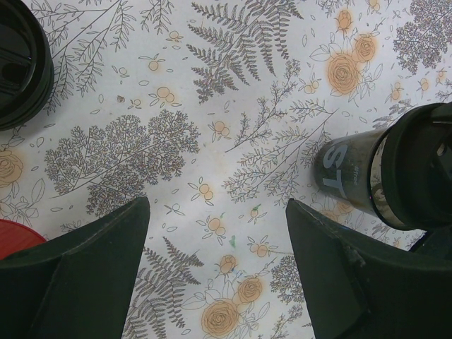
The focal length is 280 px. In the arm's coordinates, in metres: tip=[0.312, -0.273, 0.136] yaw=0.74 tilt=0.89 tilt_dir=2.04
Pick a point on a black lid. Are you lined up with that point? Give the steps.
Black lid: at (417, 159)
Where the gripper would land if lowered vertically: (180, 188)
Offset right in the image ≈ 0.128 m
Offset up in the image ≈ 0.026 m
Image right, in the arm's axes = (cos(yaw), sin(yaw)) = (cos(0.74), sin(0.74)) = (0.738, 0.674)
Image up, in the arm's axes = (-sin(yaw), cos(yaw)) = (-0.674, 0.738)
Move = offset right · image right + offset up · image up = 0.128 · (0.738, 0.674) + 0.026 · (-0.674, 0.738) = (0.077, 0.105) m
Target = tip + move = (0.312, -0.273) + (0.077, 0.105) = (0.389, -0.168) m
Distance to move = √(0.077² + 0.105²) = 0.130 m
Lined up (within 0.02 m)? 0.130 ≥ 0.02, so no
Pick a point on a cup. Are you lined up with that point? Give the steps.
Cup: at (391, 172)
Where the gripper would land if lowered vertically: (180, 188)
Offset right in the image ≈ 0.120 m
Offset up in the image ≈ 0.017 m
Image right, in the arm's axes = (cos(yaw), sin(yaw)) = (cos(0.74), sin(0.74)) = (0.738, 0.674)
Image up, in the arm's axes = (-sin(yaw), cos(yaw)) = (-0.674, 0.738)
Move = offset right · image right + offset up · image up = 0.120 · (0.738, 0.674) + 0.017 · (-0.674, 0.738) = (0.077, 0.093) m
Target = tip + move = (0.312, -0.273) + (0.077, 0.093) = (0.389, -0.180) m
Distance to move = √(0.077² + 0.093²) = 0.121 m
Lined up (within 0.02 m)? 0.121 ≥ 0.02, so no
